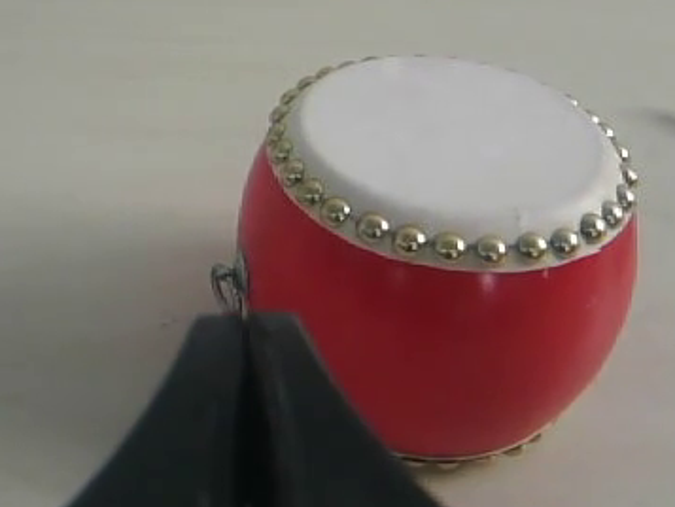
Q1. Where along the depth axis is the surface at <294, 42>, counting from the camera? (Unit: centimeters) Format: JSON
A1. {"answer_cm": 58.7}

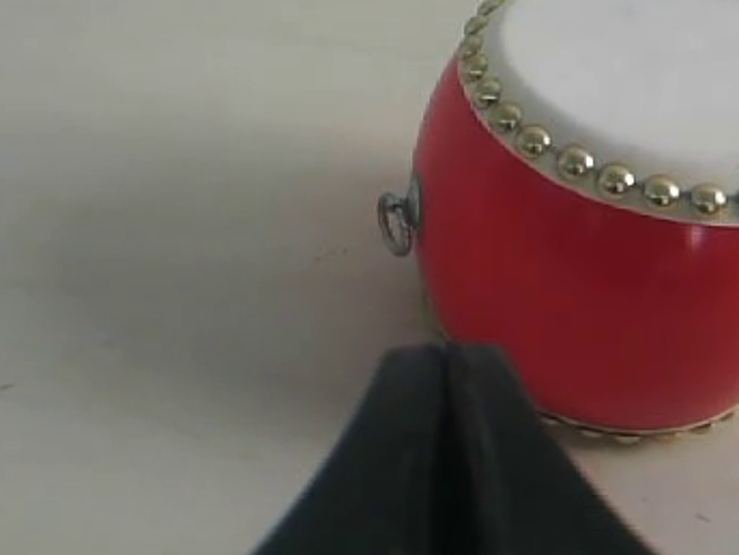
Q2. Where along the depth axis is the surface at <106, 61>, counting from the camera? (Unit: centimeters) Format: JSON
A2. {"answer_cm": 45.4}

